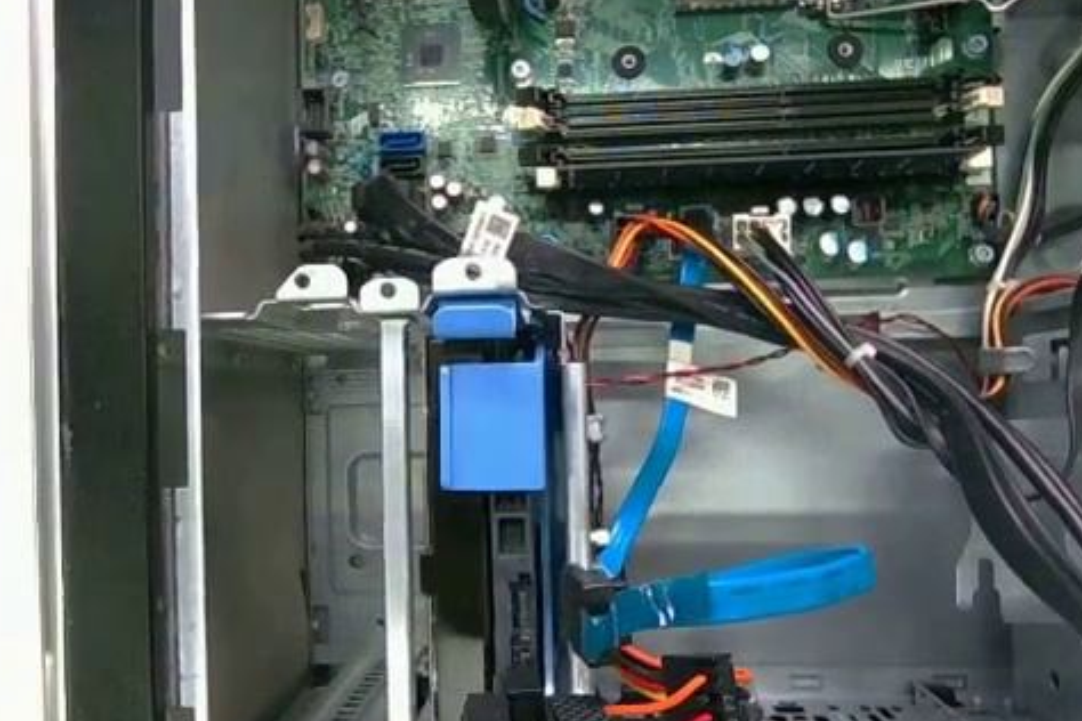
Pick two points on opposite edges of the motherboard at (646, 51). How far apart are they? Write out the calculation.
Actual size ≈ 24.4 cm
Opposite edges: (305, 49), (997, 55)
Size in pixels = √((997 − 305)² + (55 − 49)²) = 692 px
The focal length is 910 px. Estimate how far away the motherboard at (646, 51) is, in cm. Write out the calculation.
Distance from the camera = focal length × actual size / size in pixels = 910 × 24.4 / 692 = 32.1 cm
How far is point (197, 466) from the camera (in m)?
0.183
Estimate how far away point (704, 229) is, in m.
0.280
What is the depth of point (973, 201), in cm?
30.8
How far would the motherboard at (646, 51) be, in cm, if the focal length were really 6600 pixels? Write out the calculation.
Distance from the camera = focal length × actual size / size in pixels = 6600 × 24.4 / 692 = 232.7 cm
